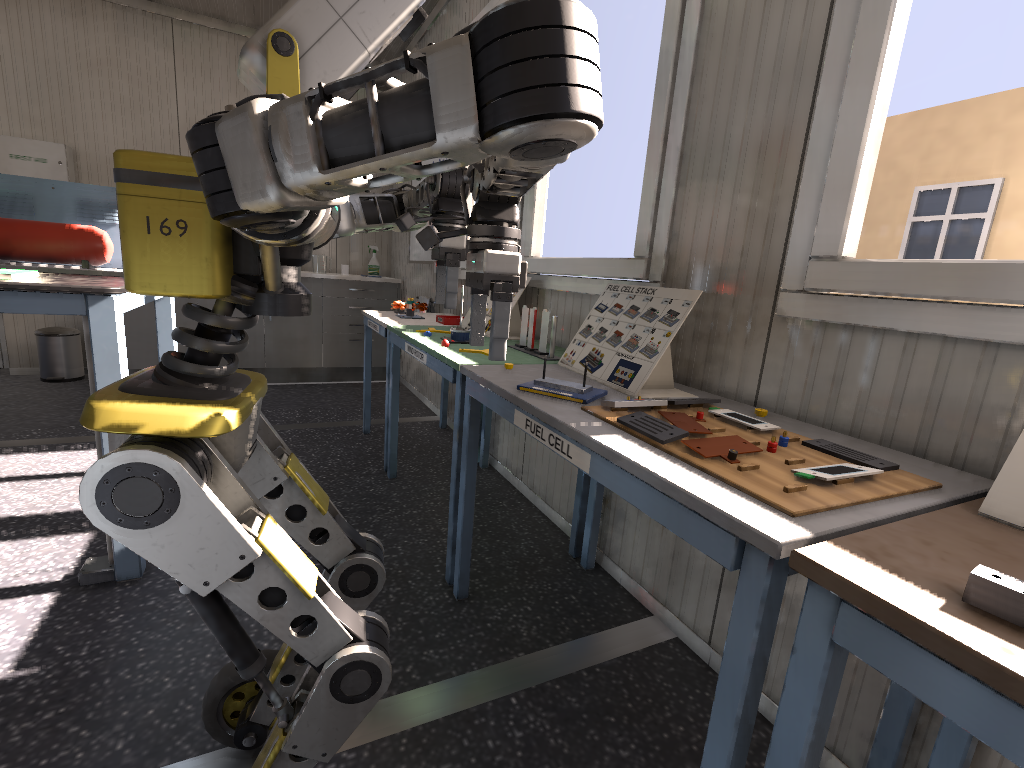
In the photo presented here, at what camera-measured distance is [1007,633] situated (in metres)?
0.42

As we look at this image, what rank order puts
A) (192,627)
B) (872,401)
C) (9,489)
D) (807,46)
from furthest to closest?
(9,489) > (192,627) > (807,46) > (872,401)

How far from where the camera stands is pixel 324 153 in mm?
392

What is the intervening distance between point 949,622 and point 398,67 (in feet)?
2.09

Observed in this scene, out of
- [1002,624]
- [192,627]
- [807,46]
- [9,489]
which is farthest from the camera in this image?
[9,489]

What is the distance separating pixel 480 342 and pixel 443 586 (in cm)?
116.7

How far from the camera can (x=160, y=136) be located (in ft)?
12.22

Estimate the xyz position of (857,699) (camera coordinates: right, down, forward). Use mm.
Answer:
(723, 660, 1026)

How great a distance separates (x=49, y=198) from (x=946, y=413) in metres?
2.71

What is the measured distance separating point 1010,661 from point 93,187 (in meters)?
2.59

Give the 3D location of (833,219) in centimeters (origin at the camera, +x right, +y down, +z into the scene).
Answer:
(66.5, -34.0, 101.4)

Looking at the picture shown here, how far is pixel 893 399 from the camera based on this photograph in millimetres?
954

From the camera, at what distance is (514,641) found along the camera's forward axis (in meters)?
1.40

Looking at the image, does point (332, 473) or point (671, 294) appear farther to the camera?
point (332, 473)

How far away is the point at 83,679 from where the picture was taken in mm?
1166

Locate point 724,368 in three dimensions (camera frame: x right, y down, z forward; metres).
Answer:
(0.565, -0.041, 1.304)

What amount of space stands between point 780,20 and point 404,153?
1.25 metres

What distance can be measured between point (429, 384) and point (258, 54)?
3138mm

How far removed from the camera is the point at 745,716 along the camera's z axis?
0.62 meters

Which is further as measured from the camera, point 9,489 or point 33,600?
point 9,489

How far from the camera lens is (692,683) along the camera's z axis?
1299 millimetres

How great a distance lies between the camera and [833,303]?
1033 millimetres

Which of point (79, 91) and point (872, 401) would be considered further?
point (79, 91)
